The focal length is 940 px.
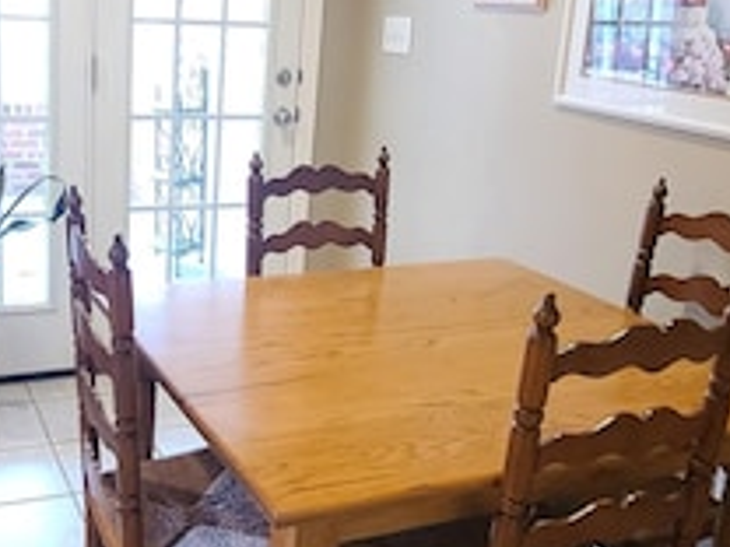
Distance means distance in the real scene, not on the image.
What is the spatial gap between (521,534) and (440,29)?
1942mm

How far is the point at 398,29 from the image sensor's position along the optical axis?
3.10 meters

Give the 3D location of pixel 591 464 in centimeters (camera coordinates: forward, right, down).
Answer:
(134, 29, 25)

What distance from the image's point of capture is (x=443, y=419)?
1.47 meters

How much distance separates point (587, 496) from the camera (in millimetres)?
1599

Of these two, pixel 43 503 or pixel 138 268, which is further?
pixel 138 268

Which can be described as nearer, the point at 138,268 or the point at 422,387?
the point at 422,387

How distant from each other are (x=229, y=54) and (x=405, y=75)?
60 centimetres

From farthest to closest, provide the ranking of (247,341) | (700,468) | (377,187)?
(377,187) > (247,341) > (700,468)

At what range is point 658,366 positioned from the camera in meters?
1.29

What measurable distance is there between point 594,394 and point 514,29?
51.7 inches

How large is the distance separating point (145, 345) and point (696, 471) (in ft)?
2.89

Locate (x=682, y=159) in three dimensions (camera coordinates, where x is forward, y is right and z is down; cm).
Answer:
(219, 67, -26)

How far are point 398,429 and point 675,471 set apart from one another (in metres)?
0.42

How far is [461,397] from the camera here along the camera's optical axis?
155 cm

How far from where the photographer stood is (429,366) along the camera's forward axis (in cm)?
166

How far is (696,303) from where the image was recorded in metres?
2.06

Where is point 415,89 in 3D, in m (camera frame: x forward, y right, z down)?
(3.04, 0.14, -0.59)

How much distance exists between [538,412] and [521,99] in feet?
5.05

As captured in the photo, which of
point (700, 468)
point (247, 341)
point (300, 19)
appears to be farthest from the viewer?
point (300, 19)

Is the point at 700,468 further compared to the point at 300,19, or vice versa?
the point at 300,19

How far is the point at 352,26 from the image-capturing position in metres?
3.32

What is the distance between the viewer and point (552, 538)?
52.4 inches
